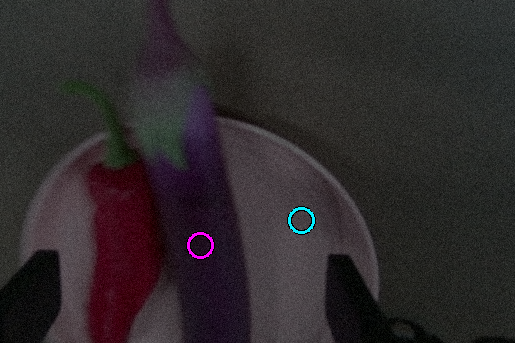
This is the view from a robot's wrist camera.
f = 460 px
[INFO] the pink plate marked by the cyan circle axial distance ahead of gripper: 8.5 centimeters
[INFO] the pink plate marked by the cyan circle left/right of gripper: Right
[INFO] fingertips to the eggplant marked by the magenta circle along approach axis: 4.6 centimeters
